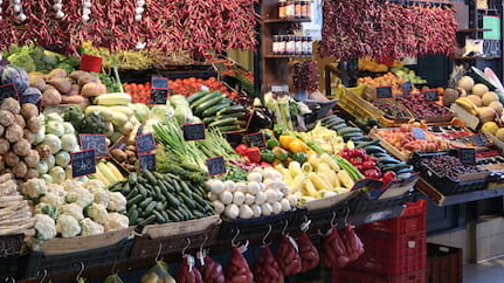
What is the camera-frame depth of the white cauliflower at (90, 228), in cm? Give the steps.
Edges: (80, 227), (103, 227)
Real span across the view ~ 13.2 cm
Apparent span = 103 - 80 = 23 px
Focal length ~ 760 px
Depth = focal length * real span / apparent span = 760 * 13.2 / 23 = 436.2 cm
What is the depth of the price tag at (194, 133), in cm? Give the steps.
Edges: (182, 132), (205, 132)
Real span across the view ~ 18.0 cm
Apparent span = 205 - 182 = 23 px
Depth = focal length * real span / apparent span = 760 * 18.0 / 23 = 594.8 cm
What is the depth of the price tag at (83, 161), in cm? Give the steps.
Edges: (83, 150), (83, 176)
Real span across the view ~ 17.7 cm
Apparent span = 176 - 150 = 26 px
Depth = focal length * real span / apparent span = 760 * 17.7 / 26 = 517.4 cm
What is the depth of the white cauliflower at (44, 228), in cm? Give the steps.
Edges: (45, 214), (45, 240)
Real span across the view ~ 14.3 cm
Apparent span = 240 - 214 = 26 px
Depth = focal length * real span / apparent span = 760 * 14.3 / 26 = 418.0 cm
